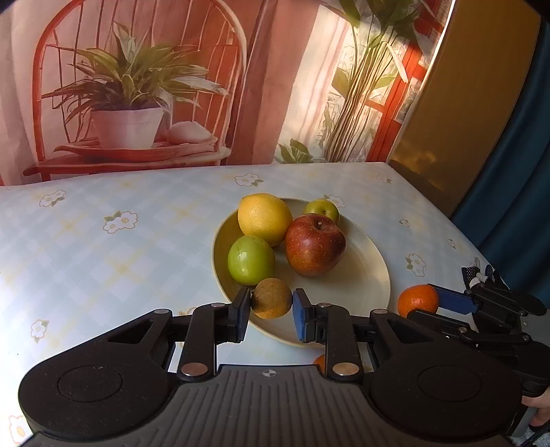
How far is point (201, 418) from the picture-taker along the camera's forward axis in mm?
43

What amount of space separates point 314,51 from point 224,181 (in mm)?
329

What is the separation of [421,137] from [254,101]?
1.709ft

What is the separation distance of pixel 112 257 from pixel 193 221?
0.356ft

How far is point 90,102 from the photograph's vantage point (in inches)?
12.94

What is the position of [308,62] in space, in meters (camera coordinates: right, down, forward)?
(0.078, -0.347, 0.436)

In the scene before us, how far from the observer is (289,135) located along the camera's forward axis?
564 millimetres

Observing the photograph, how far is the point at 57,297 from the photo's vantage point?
7.29 inches

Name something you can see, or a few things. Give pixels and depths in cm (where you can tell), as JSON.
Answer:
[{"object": "small brownish fruit", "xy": [271, 298], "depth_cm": 14.7}, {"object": "yellow citrus", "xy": [264, 218], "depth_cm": 26.2}, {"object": "cream plate", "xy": [364, 279], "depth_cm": 28.2}, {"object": "small green fruit", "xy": [322, 210]}, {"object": "large green fruit", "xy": [250, 260], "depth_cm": 22.6}, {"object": "red apple", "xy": [315, 244], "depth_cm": 23.3}]

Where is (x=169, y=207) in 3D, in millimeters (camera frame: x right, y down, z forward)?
(-127, -33, 313)

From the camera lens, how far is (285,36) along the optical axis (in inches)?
14.84

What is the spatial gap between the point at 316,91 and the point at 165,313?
0.548 meters

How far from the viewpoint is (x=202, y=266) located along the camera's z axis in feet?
0.856

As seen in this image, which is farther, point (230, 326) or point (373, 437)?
point (230, 326)

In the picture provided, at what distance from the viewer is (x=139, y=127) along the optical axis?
402 mm

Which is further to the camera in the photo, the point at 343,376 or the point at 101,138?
the point at 101,138

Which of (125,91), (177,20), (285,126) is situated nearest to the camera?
(177,20)

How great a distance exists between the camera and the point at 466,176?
0.654 m
